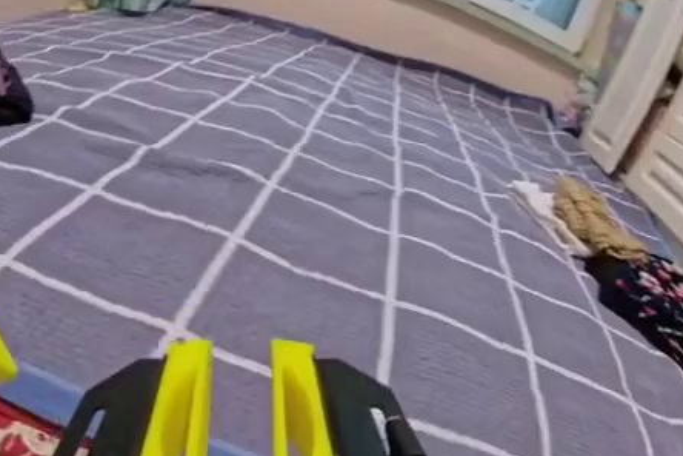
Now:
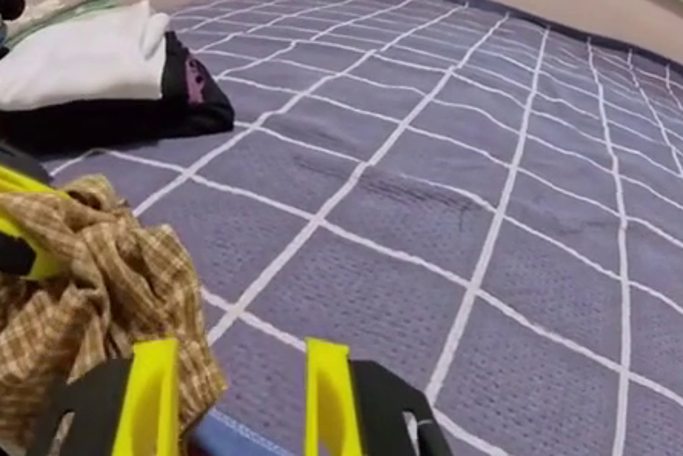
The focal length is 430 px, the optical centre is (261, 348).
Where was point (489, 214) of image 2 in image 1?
[261, 185]
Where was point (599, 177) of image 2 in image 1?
[379, 161]
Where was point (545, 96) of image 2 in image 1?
[341, 102]
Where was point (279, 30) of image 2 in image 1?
[98, 44]
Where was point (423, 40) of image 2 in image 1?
[233, 57]
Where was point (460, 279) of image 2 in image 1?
[223, 232]
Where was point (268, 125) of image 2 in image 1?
[64, 117]
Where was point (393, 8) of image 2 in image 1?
[214, 31]
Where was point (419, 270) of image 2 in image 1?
[183, 225]
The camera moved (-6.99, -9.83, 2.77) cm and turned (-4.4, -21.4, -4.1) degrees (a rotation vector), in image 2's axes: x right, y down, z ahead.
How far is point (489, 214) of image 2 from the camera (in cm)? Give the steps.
Match in image 1: (261, 185)
Lens distortion: too large to triangulate
Estimated depth ~ 52.4 cm
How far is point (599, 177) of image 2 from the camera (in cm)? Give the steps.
Match in image 1: (379, 161)
Lens distortion: too large to triangulate
Estimated depth ~ 60.7 cm
